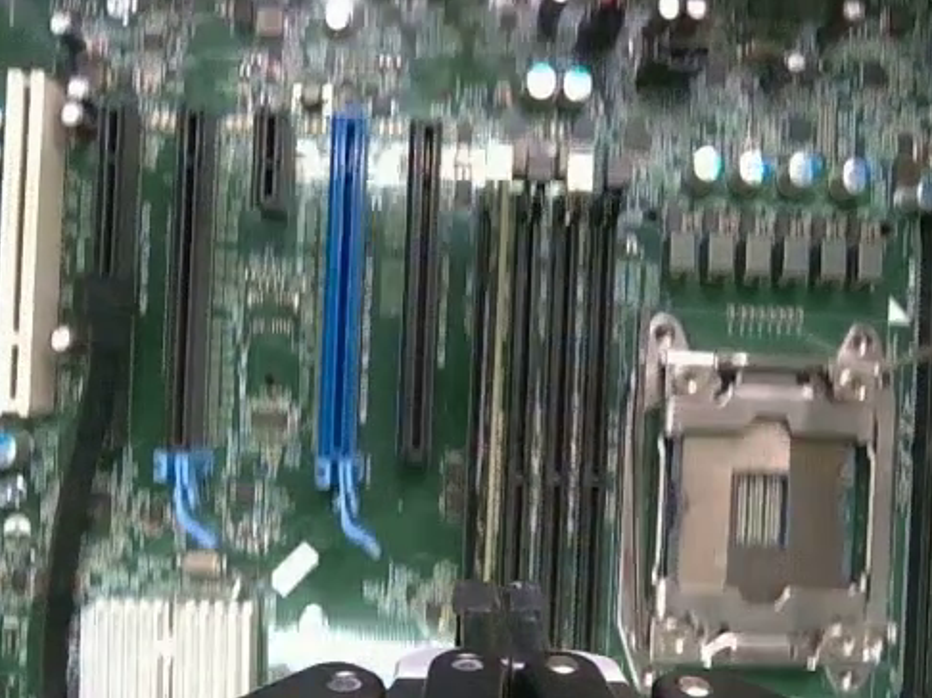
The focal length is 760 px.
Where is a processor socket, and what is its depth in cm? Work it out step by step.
Pixel: (758, 470)
Edge pixels: (753, 664), (771, 358)
Span in the image = sqrt((771 - 753)^2 + (664 - 358)^2) = 307 px
Physical span ≈ 8.3 cm
Distance from the camera = focal length * physical span / span in the image = 760 * 8.3 / 307 = 20.5 cm
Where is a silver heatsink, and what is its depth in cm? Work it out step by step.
Pixel: (162, 660)
Edge pixels: (79, 680), (256, 680)
Span in the image = 256 - 79 = 177 px
Physical span ≈ 4.6 cm
Distance from the camera = focal length * physical span / span in the image = 760 * 4.6 / 177 = 19.8 cm
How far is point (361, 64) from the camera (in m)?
0.205
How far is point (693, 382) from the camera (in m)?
0.204
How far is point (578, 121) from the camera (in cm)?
20.7
